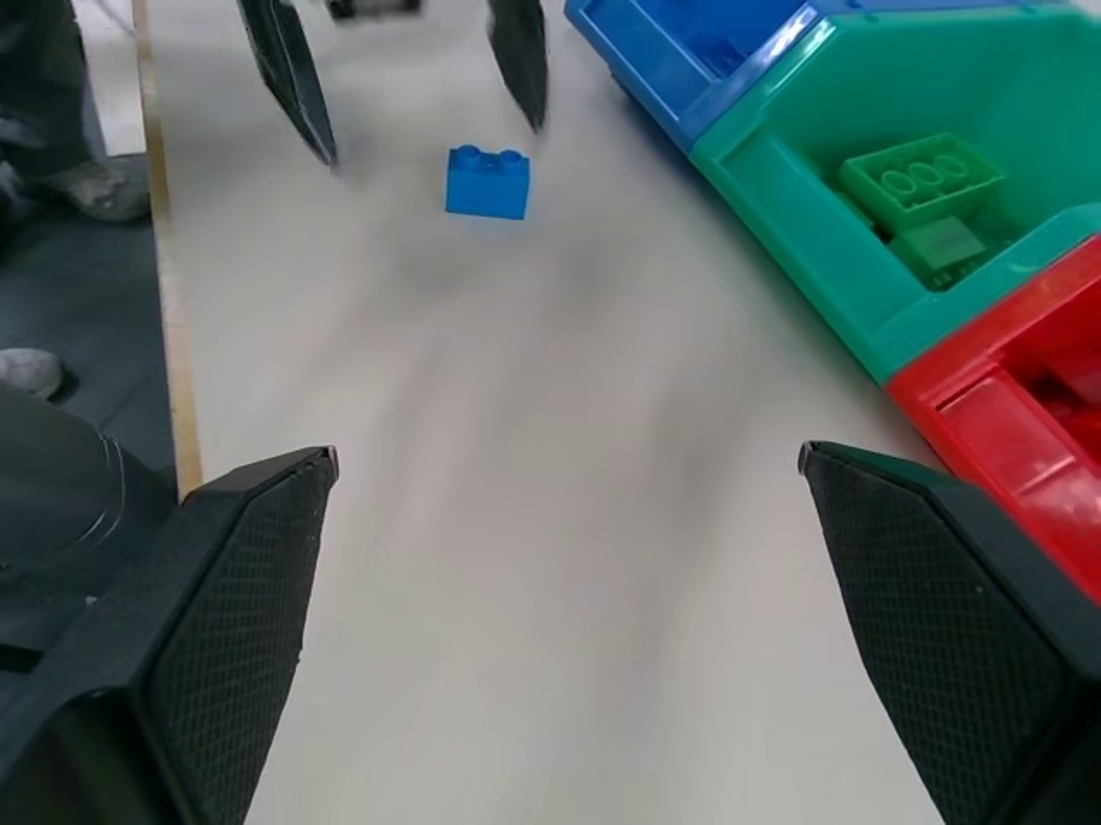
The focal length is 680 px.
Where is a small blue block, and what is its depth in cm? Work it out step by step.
Pixel: (487, 184)
Opposite edges: (448, 177), (528, 186)
Span in the image = √((528 - 448)² + (186 - 177)²) = 81 px
Actual span ≈ 3.0 cm
Depth = focal length · actual span / span in the image = 680 · 3.0 / 81 = 25.2 cm
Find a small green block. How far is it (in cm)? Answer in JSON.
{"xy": [931, 179], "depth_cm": 27.2}
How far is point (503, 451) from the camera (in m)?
0.21
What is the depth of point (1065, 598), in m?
0.06
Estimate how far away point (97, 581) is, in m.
0.42
